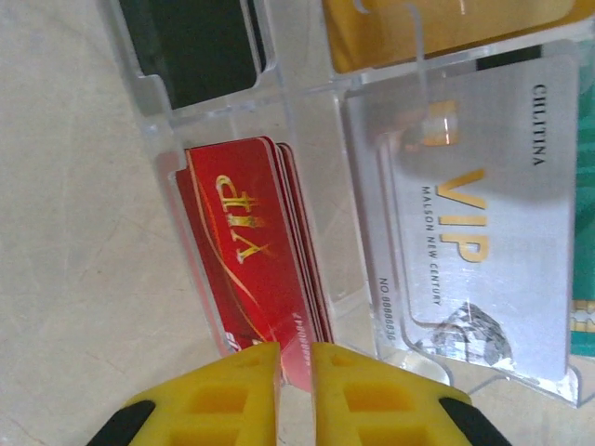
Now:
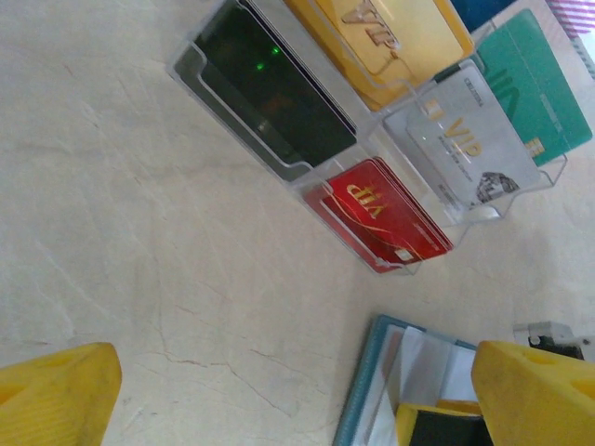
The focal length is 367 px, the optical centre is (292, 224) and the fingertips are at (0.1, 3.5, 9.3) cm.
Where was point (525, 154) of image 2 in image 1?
[563, 316]
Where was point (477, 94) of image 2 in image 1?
[543, 134]
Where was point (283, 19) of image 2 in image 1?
out of view
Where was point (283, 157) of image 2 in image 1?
[143, 58]
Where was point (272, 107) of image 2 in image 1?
out of view
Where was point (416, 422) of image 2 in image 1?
out of view
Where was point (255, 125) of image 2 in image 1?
out of view
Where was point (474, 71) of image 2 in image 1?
[570, 72]
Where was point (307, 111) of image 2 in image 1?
out of view
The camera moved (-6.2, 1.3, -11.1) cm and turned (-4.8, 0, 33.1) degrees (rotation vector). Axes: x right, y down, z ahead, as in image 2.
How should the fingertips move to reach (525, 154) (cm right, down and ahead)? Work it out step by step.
Match in image 1: (563, 316)
Lens distortion: small
Without the rotation = (563, 316) rotated by (4.8, 0, -33.1) degrees = (561, 124)
Disparity in x = 561 - 525 = 36 px
Pixels from centre = 561 - 292 = 269 px
Depth = (focal length · move right - pixels from centre · move ahead) / disparity = (367 · (-6.2) - 269 · (-11.1)) / 36 = (-2275.4 - (-2985.9)) / 36 = 710.5 / 36 = 19.7 cm
Right of the camera ≈ 12.7 cm
Down from the camera ≈ -3.8 cm
From the fingertips = (right, down, depth) - fingertips = (12.7, -3.8, 19.7) - (0.1, 3.5, 9.3) = (12.6, -7.3, 10.4) cm
Would closing now pinch that exact spot? no
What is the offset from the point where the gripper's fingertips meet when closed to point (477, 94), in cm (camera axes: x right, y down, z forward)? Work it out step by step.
Match in image 1: (543, 134)
Lens distortion: small
Without the rotation = (543, 134) rotated by (4.8, 0, -33.1) degrees = (451, -27)
Disparity in y = -27 - 94 = -121 px
Pixels from centre = -27 - 224 = -251 px
Depth = (focal length · move down - pixels from centre · move ahead) / disparity = (367 · 1.3 - (-251) · (-11.1)) / (-121) = (477.1 - 2786.1) / (-121) = -2309 / (-121) = 19.1 cm
Right of the camera ≈ 9.8 cm
Down from the camera ≈ -6.9 cm
From the fingertips = (right, down, depth) - fingertips = (9.8, -6.9, 19.1) - (0.1, 3.5, 9.3) = (9.7, -10.4, 9.8) cm
Would closing now pinch that exact spot? no
